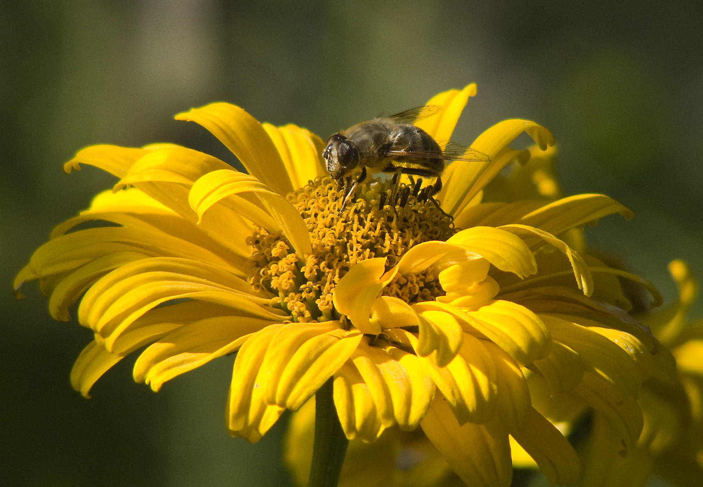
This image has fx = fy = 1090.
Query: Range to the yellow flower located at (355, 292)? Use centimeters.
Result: 8.6
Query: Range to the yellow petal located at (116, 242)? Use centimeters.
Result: 9.1
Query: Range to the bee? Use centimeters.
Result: 10.3
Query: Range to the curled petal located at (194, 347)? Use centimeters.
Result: 8.3
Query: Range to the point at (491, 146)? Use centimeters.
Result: 10.1
